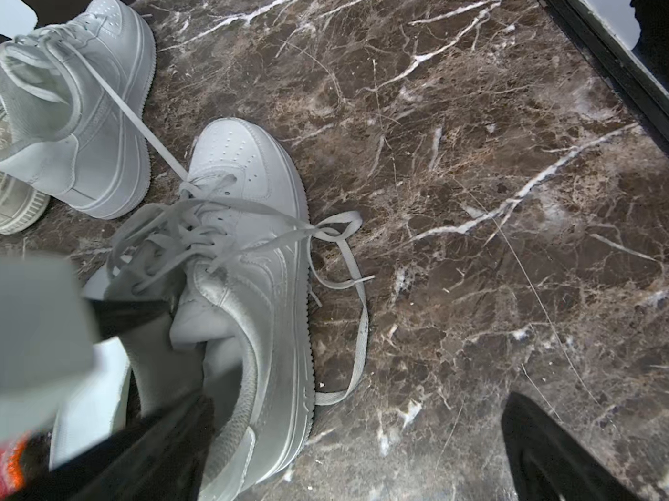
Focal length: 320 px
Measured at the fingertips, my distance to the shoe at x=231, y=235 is 0.160 m.
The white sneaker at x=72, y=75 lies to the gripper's left.
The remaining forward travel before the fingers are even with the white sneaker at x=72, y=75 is 0.258 m.
